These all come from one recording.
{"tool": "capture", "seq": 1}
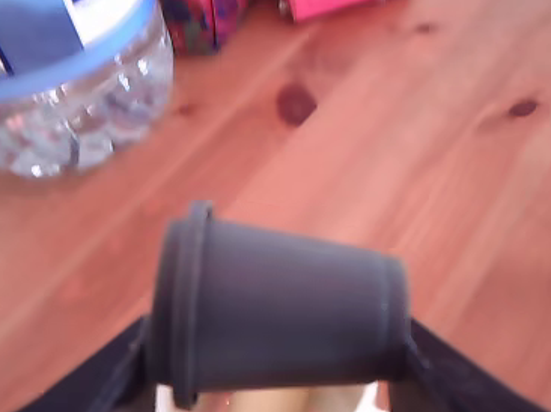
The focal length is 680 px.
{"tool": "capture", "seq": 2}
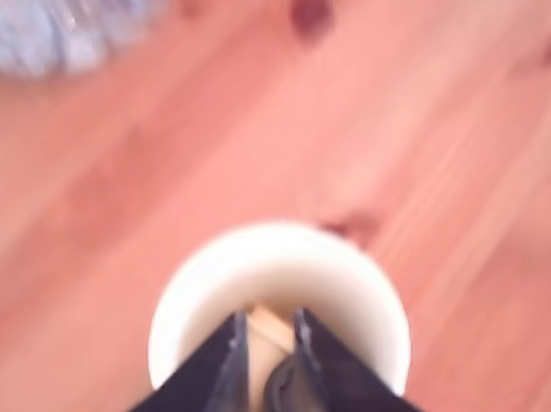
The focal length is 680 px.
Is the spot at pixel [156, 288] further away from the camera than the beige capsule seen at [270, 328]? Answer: Yes
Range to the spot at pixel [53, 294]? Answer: 31.4 centimetres
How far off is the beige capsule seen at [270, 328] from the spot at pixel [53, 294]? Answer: 11.4 centimetres
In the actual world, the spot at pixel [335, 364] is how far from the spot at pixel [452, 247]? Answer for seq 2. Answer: 22.8 centimetres
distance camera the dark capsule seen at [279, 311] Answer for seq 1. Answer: 11.6 centimetres
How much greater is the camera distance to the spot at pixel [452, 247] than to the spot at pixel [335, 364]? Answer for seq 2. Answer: 21.6 centimetres
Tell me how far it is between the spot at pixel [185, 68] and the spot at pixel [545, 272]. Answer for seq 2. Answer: 21.0 centimetres
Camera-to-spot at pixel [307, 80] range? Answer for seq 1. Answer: 45.0 centimetres
